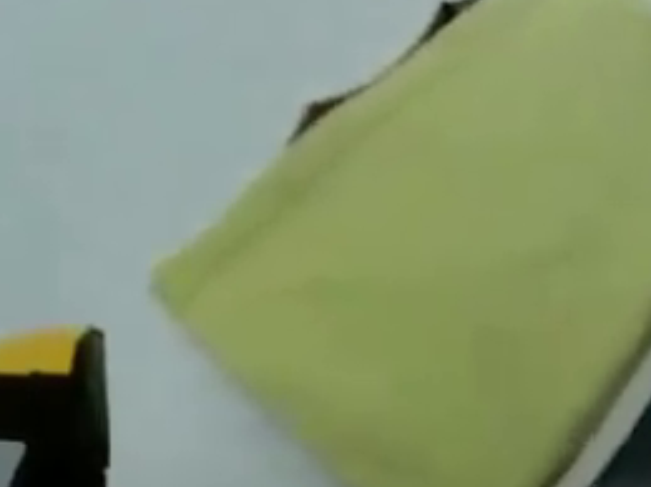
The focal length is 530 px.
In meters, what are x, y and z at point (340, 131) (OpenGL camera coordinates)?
(0.008, 0.062, -0.293)

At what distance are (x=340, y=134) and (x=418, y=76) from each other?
6.2 cm

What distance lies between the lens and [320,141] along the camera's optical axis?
11.49 inches

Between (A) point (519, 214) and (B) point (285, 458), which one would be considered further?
(A) point (519, 214)

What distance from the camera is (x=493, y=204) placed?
0.870 ft

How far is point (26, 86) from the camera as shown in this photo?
0.350 meters

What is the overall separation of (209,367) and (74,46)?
0.270 meters

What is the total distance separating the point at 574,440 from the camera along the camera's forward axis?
213mm

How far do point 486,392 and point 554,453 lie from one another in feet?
0.141

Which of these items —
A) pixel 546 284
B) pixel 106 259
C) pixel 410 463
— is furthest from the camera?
pixel 106 259

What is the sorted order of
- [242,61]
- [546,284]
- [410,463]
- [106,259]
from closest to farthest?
[410,463], [546,284], [106,259], [242,61]

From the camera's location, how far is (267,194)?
0.282 metres

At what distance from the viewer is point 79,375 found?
0.090 m

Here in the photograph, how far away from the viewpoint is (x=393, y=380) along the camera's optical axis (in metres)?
0.236

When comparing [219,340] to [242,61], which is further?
[242,61]

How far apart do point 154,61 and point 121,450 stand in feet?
0.816

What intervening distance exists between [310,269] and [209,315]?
0.055 metres

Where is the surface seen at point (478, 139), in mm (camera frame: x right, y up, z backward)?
(85, 57, -283)

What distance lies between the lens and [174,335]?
10.27 inches

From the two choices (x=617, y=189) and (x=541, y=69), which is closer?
(x=617, y=189)

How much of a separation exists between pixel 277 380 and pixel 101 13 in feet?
1.033

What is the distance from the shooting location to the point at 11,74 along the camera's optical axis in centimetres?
36.0

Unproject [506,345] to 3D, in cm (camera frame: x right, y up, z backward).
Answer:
(8.1, -5.0, -23.6)
